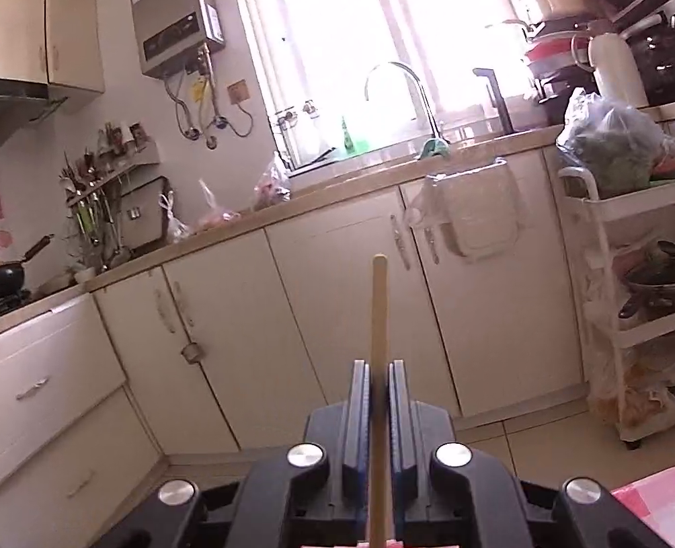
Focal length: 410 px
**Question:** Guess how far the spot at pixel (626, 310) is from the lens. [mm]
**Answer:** approx. 625 mm

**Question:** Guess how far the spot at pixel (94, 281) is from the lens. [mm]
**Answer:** approx. 1252 mm

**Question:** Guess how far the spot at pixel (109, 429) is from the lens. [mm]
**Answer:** approx. 1183 mm

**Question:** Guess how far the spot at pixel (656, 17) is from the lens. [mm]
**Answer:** approx. 740 mm

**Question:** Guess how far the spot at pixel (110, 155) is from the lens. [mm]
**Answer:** approx. 1610 mm

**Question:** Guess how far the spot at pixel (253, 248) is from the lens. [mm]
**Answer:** approx. 1106 mm

